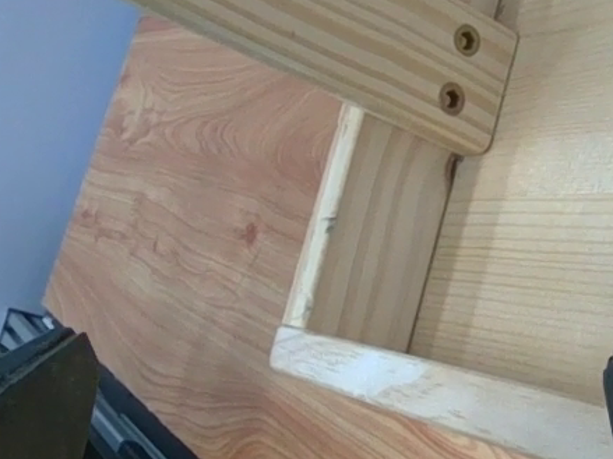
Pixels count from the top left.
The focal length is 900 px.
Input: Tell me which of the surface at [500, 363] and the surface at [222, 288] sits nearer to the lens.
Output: the surface at [500, 363]
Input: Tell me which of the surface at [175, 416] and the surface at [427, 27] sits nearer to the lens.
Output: the surface at [427, 27]
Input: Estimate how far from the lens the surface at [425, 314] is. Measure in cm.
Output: about 32.9 centimeters
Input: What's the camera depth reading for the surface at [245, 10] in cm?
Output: about 29.4 centimeters
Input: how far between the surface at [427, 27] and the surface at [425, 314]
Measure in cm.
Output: about 10.3 centimeters
